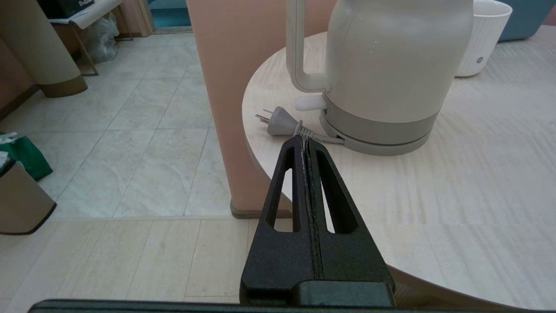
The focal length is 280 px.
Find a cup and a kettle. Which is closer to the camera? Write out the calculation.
Cup: pixel (497, 13), depth ≈ 43.8 cm
Kettle: pixel (396, 44), depth ≈ 25.1 cm
Comparison: 25.1 < 43.8
Closer: kettle
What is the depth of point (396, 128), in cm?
30.4
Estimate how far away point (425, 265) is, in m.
0.236
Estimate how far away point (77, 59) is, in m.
2.034
